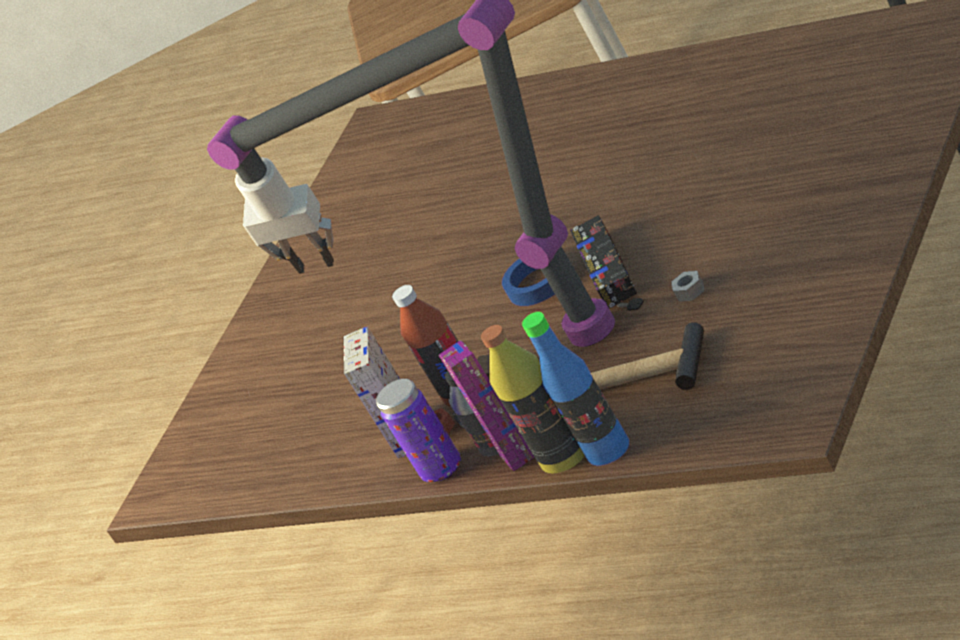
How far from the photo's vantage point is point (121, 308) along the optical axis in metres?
6.294

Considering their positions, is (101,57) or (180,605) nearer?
(180,605)

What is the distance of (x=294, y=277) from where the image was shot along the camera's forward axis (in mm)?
4783

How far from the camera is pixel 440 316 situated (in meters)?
4.241

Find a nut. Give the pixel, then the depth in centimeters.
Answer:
(688, 286), 422.4 centimeters

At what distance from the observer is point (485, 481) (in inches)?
162.43

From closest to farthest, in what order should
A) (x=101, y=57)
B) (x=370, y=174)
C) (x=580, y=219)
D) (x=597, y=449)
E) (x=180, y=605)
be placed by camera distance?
(x=597, y=449) → (x=580, y=219) → (x=370, y=174) → (x=180, y=605) → (x=101, y=57)

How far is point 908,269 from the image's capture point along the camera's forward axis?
4095 millimetres

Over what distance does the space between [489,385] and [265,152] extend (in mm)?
2567

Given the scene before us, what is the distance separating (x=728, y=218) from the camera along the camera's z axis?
4.348 m

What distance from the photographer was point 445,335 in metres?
4.244

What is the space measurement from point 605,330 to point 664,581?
2.258 ft

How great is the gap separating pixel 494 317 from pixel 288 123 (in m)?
0.452

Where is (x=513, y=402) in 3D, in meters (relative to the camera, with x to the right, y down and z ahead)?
(0.043, 0.107, 4.000)

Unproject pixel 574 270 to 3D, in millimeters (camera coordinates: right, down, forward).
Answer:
(130, -68, 4224)

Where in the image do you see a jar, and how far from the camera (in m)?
(418,430), 4.121 m

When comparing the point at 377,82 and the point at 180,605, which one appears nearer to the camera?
the point at 377,82

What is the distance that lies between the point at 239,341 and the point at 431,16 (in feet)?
3.633

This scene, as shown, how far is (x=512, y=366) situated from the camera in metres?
3.979
